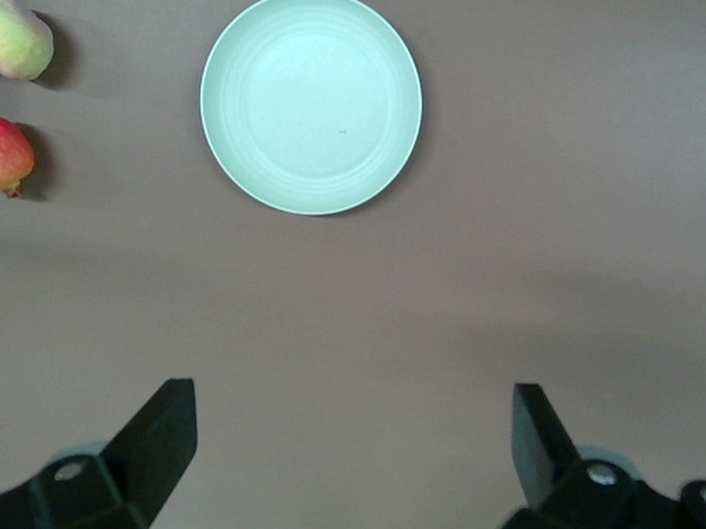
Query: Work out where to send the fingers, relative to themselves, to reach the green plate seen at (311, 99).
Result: 7.3 cm to the left, 11.6 cm up and 42.0 cm forward to get there.
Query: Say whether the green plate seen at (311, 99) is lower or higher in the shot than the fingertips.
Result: The green plate seen at (311, 99) is higher in the shot.
